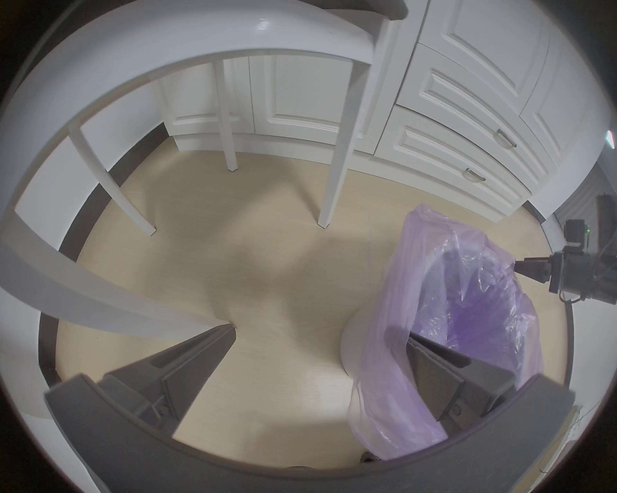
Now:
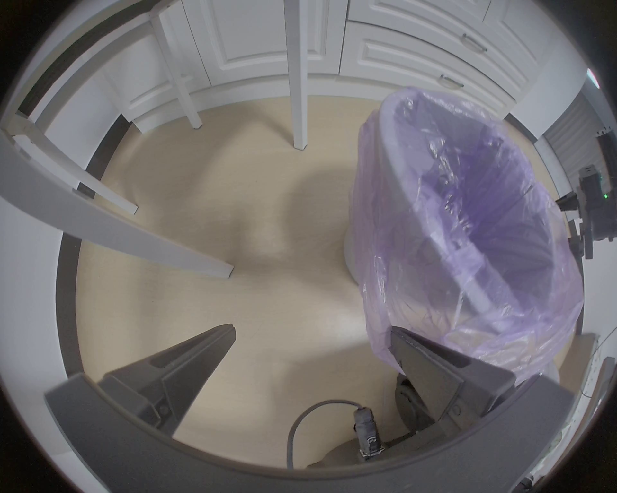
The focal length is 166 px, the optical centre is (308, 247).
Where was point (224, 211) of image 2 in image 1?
[238, 271]
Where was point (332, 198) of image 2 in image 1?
[341, 284]
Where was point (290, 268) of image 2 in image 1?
[288, 344]
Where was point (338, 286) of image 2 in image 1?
[328, 369]
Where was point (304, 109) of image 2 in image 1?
[336, 196]
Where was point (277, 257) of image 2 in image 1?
[279, 332]
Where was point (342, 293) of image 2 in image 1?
[330, 376]
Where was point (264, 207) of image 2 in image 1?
[277, 279]
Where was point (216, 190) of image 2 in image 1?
[235, 246]
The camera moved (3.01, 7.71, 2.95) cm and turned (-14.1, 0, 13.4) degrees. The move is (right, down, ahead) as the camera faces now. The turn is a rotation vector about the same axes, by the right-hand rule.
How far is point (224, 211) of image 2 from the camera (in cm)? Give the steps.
Match in image 1: (238, 271)
Lens distortion: too large to triangulate
Depth by eye ~ 32.7 cm
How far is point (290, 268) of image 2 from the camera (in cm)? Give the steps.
Match in image 1: (288, 344)
Lens distortion: too large to triangulate
Depth by eye ~ 29.7 cm
